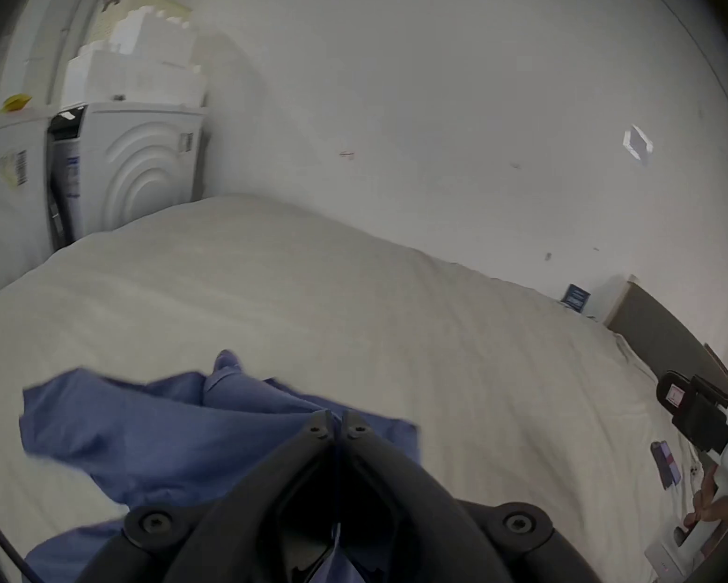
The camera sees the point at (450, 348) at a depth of 47.9 cm.
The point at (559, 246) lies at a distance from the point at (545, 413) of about 94.3 cm.
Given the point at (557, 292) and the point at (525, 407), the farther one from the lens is the point at (557, 292).
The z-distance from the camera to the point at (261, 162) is 96.4 cm.
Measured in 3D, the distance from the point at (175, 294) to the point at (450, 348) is 49.2 cm.
